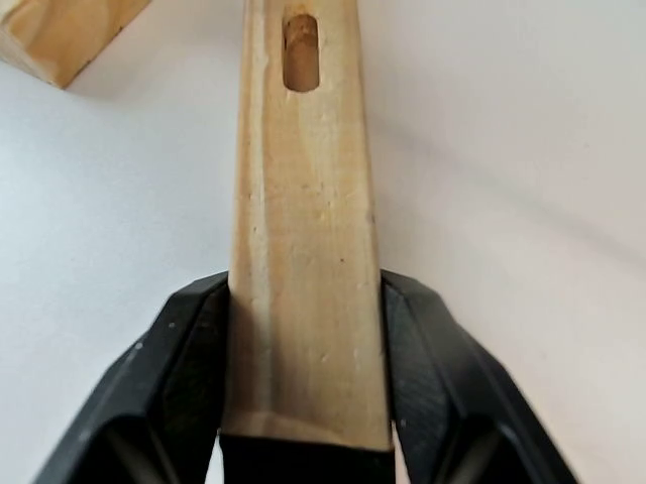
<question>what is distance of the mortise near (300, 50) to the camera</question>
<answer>107 mm</answer>
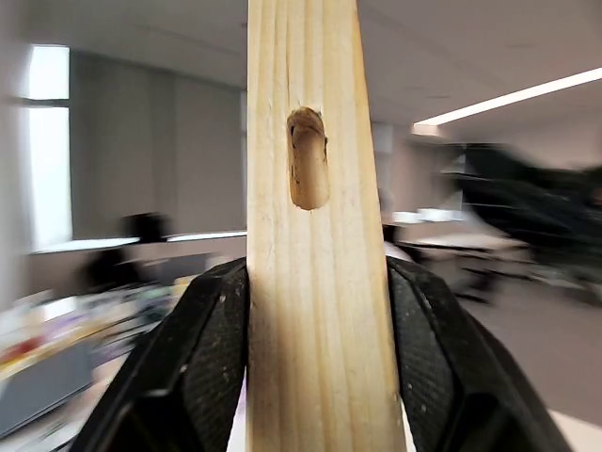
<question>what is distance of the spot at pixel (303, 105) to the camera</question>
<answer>94 mm</answer>
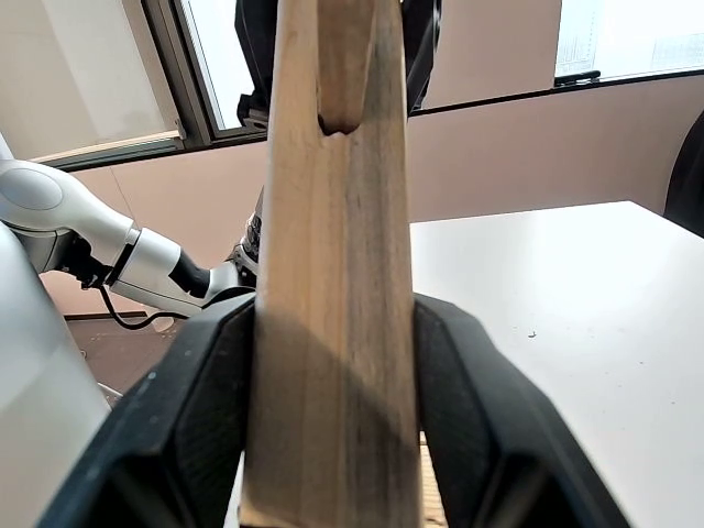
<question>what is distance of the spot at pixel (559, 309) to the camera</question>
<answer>491 mm</answer>
